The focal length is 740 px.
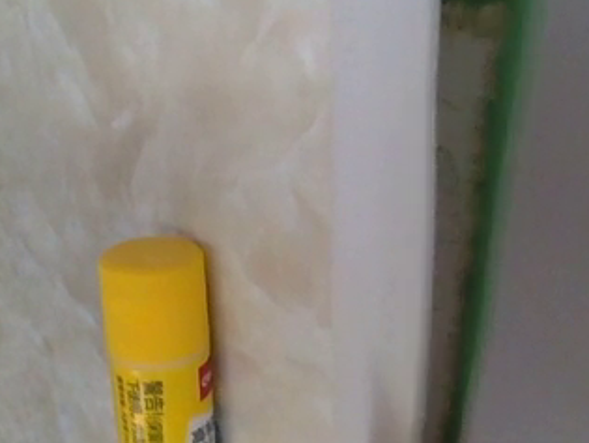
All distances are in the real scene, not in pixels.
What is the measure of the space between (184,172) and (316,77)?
6.1 centimetres

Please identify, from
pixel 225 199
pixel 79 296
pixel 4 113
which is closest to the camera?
pixel 225 199

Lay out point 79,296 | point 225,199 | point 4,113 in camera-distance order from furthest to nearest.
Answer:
1. point 4,113
2. point 79,296
3. point 225,199

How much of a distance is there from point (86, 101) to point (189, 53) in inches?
2.56

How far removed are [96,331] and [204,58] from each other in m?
0.130

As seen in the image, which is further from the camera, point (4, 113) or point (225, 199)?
point (4, 113)

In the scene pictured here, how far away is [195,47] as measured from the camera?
17.4 centimetres

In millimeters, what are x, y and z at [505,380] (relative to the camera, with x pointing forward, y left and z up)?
(119, -35, -26)

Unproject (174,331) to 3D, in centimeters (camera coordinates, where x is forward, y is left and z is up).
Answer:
(18.1, 2.8, -2.7)

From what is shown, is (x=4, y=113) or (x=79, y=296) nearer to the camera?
(x=79, y=296)

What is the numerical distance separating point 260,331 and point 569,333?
8.6cm

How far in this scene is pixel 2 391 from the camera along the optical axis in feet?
1.277

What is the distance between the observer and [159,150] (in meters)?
0.198

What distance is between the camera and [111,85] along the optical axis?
0.701ft

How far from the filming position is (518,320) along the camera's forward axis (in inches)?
4.50

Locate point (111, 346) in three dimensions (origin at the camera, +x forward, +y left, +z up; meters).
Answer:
(0.187, 0.045, -0.031)

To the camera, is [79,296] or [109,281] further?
[79,296]

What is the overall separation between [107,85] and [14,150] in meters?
0.094

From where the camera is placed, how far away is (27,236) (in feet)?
0.992

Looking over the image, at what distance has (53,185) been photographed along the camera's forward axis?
0.268 m

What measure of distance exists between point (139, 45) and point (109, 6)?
0.018m

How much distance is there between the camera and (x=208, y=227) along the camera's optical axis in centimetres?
18.6

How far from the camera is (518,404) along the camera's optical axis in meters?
0.118
